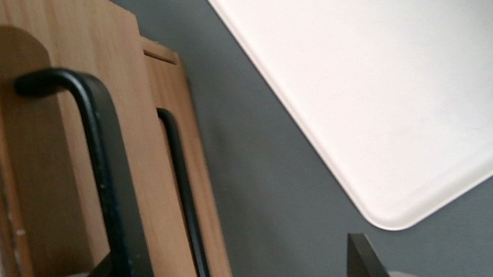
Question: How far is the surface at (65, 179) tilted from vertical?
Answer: 1 deg

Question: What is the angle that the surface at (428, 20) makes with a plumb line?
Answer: 89 deg

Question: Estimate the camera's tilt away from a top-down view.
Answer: 15 deg

